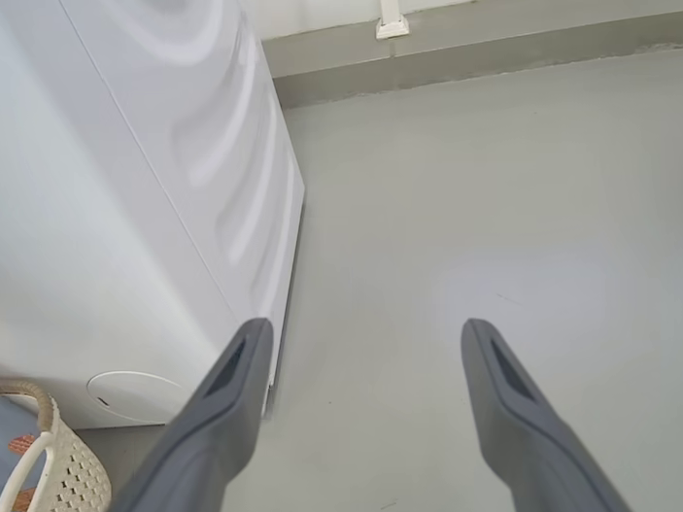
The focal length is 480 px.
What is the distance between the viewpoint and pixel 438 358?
0.486 meters

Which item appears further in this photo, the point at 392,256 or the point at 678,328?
the point at 392,256

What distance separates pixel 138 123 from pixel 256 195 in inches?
8.37

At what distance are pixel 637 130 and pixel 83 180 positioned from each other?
0.697 meters

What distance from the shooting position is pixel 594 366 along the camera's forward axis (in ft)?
1.436

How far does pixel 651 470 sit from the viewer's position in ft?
1.199

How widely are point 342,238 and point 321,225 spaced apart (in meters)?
0.046

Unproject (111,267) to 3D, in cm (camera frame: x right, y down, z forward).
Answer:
(-15.3, 0.8, 31.9)

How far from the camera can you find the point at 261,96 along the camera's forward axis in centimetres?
55.2

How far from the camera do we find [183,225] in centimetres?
35.0

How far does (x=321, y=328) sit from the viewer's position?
1.812ft

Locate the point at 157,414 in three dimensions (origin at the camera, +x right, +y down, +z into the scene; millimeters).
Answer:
(-187, 162, 489)

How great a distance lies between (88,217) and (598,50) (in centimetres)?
85.5

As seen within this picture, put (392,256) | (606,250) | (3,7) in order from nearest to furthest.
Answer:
(3,7), (606,250), (392,256)

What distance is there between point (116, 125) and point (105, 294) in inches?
4.91

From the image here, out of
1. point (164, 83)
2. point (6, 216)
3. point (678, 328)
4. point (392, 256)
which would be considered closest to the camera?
point (6, 216)

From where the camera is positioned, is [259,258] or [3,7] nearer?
[3,7]

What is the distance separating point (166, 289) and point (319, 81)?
2.098 feet

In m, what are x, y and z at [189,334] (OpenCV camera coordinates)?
(-0.119, 0.062, 0.377)

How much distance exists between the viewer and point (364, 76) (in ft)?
2.809

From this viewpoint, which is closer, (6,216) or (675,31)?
(6,216)

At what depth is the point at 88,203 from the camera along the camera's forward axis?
280 mm

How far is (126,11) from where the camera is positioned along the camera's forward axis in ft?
0.972
